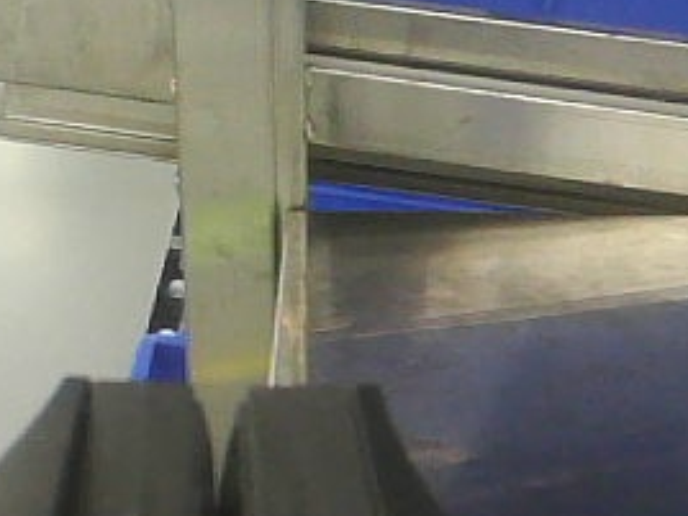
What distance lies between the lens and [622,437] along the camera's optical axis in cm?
44.6

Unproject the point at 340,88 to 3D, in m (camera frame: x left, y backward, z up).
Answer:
(0.002, -0.620, 0.083)

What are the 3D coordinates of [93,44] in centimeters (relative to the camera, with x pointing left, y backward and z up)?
(13.0, -64.4, 11.0)

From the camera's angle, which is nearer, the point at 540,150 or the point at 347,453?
the point at 347,453

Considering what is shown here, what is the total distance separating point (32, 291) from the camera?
2.126 metres

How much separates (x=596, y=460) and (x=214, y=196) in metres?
0.259

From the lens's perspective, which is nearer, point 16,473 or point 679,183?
point 16,473

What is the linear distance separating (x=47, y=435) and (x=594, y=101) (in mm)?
567

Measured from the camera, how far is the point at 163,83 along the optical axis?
649 mm

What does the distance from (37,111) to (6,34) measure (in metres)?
0.048

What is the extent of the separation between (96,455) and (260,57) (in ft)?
1.679

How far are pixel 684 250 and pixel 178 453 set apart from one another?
527 mm

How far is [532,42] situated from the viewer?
66.2cm

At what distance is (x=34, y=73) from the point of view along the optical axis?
64.5cm

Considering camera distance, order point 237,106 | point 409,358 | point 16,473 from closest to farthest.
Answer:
point 16,473, point 409,358, point 237,106

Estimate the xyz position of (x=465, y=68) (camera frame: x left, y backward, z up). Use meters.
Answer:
(-0.062, -0.661, 0.098)

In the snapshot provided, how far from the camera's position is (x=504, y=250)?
601 mm

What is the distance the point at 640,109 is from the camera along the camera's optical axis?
0.648 m

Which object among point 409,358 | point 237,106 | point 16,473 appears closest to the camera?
point 16,473

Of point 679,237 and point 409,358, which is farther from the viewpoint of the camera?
point 679,237

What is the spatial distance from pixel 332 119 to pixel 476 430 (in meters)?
0.224

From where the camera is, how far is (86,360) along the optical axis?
1922mm

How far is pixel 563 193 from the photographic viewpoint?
2.160ft
